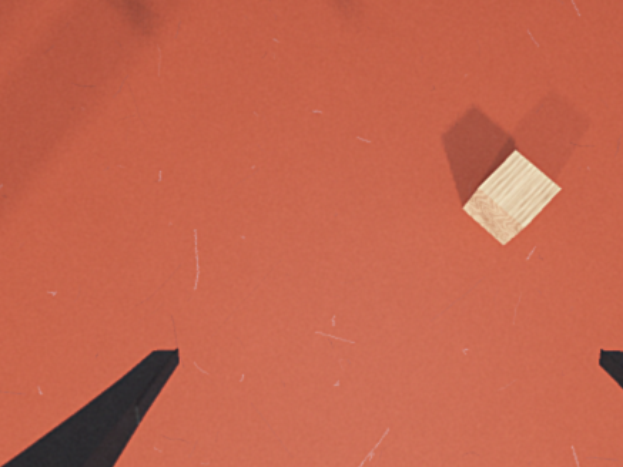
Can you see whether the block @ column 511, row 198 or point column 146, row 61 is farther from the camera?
Point column 146, row 61.
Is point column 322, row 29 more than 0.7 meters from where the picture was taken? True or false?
False.
